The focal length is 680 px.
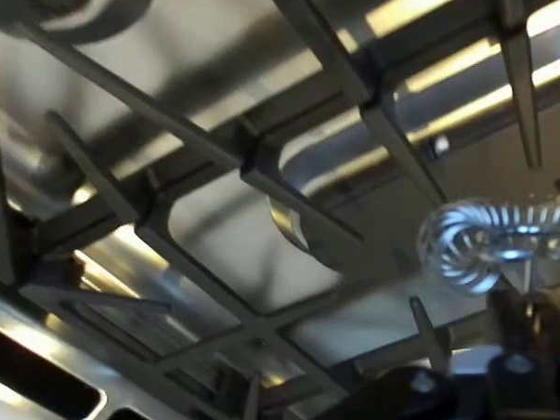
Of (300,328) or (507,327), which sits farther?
(300,328)

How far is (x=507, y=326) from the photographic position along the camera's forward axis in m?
0.139

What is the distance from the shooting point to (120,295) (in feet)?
1.630

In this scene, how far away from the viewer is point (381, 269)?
43.7 centimetres

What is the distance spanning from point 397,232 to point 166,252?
15.0 centimetres

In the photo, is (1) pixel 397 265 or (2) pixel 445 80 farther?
(1) pixel 397 265

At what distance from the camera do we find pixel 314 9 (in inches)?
12.39

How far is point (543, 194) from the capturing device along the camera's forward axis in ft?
1.241

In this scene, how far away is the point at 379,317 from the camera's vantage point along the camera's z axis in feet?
1.580

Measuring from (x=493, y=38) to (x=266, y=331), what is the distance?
27.4 centimetres

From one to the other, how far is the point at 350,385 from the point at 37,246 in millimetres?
245

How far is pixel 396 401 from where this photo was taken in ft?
0.362

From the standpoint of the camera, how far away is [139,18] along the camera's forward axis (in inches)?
13.63

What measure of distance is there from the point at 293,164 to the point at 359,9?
97 mm

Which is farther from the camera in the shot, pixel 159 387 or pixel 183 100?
pixel 159 387

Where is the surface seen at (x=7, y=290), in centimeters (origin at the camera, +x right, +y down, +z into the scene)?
(-18.2, 5.6, 49.9)

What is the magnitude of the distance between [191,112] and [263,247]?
0.108 metres

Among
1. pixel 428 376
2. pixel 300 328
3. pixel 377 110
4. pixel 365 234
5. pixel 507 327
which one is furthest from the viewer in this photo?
pixel 300 328

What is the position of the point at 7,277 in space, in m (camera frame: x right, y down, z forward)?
(-0.173, 0.045, 0.475)

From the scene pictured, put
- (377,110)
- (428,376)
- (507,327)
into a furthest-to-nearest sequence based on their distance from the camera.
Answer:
(377,110), (507,327), (428,376)

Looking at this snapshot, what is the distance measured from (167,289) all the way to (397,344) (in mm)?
171

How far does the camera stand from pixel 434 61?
33.2 cm

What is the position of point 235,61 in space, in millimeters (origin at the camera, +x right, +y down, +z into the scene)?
(-21, -74, 356)
